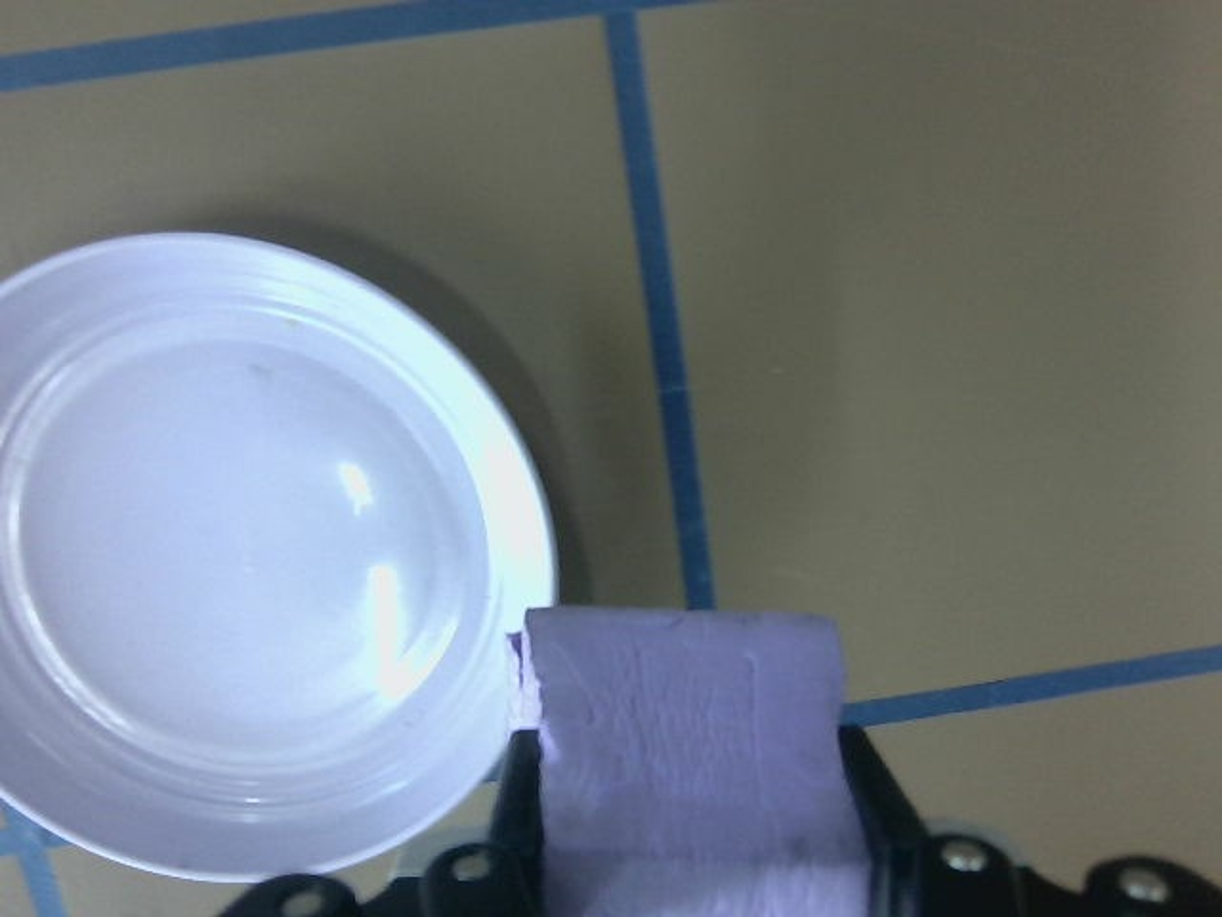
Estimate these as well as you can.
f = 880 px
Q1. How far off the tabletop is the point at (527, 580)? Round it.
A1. 2 cm.

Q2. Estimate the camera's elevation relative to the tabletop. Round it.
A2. 28 cm.

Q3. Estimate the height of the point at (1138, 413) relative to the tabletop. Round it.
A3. 0 cm.

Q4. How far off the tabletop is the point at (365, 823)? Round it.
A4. 2 cm.

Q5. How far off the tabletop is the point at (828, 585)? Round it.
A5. 0 cm.

